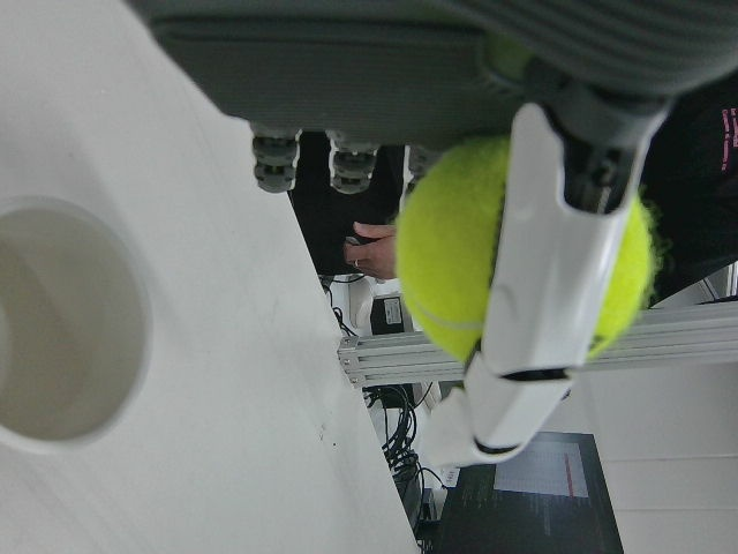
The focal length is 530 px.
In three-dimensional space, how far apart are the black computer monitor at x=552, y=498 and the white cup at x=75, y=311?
Approximately 106.0 centimetres.
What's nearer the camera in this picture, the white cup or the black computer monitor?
The white cup.
